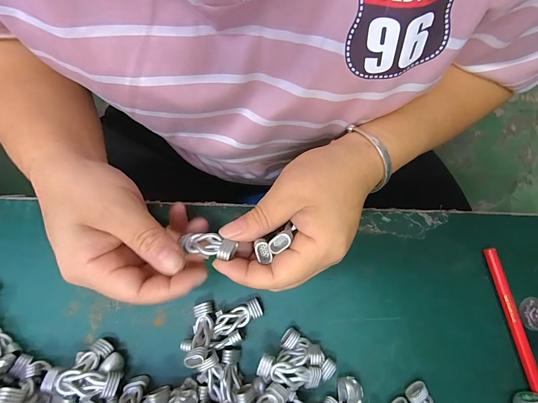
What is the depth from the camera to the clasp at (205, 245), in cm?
20.0
